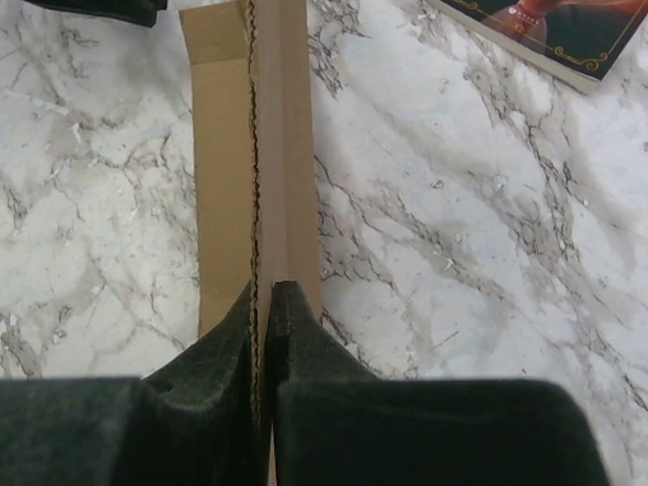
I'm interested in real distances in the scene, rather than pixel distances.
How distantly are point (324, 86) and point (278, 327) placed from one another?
12.49 inches

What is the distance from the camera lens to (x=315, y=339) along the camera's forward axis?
97 mm

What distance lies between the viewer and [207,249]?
354 mm

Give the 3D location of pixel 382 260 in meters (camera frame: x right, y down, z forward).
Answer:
(0.041, 0.013, 0.364)

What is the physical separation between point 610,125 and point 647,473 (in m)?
0.24

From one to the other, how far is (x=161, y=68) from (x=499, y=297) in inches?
12.36

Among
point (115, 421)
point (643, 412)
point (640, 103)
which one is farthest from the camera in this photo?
point (640, 103)

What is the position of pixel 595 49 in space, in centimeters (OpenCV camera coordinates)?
(19.6, -14.0, 36.7)

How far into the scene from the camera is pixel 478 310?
14.02 inches

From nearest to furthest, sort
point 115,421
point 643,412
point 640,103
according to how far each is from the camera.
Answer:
point 115,421 < point 643,412 < point 640,103

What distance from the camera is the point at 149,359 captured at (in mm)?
357

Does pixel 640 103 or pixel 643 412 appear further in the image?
pixel 640 103

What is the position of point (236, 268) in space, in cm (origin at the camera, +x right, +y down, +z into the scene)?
(-6.1, 1.7, 34.5)

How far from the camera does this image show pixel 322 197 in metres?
0.37

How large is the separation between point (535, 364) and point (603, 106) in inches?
7.75

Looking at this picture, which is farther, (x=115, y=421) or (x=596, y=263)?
(x=596, y=263)

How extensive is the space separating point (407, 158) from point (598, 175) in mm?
137

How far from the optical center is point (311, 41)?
1.296 feet

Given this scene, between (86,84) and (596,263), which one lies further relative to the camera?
(86,84)

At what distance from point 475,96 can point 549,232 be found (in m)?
0.12

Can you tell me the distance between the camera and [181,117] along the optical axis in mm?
388

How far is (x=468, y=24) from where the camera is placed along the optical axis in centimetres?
38.9

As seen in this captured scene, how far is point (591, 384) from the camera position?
0.35 m
